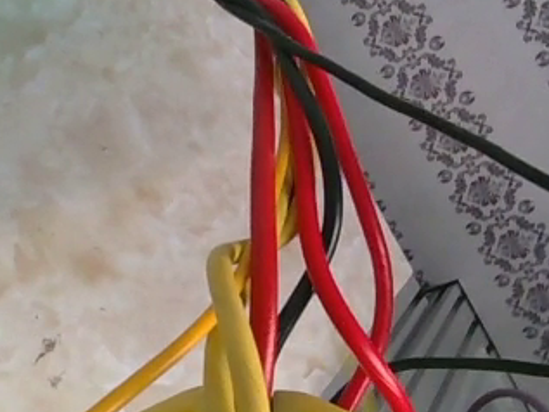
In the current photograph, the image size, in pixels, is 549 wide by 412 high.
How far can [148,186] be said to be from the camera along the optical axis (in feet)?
1.371

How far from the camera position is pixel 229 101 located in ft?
1.717

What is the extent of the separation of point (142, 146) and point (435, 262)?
1.291ft

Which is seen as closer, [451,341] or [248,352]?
[248,352]

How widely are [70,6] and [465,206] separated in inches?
16.95

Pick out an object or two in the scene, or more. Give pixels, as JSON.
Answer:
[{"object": "red cable", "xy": [264, 158]}]

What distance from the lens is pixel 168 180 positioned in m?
0.434

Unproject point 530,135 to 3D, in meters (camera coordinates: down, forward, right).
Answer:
(-0.065, 0.636, 0.235)

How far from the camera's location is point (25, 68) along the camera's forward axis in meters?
0.376

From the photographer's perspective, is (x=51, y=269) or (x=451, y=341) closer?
(x=51, y=269)

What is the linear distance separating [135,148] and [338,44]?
1.104 ft

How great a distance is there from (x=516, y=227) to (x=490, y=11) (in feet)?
0.677

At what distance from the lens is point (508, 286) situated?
689mm

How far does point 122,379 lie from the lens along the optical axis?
13.70 inches

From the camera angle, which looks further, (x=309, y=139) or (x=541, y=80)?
(x=541, y=80)

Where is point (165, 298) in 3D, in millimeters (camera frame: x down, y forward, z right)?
(53, 393, -63)

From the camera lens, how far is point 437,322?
0.650m

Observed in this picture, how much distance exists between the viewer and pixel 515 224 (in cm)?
66.7
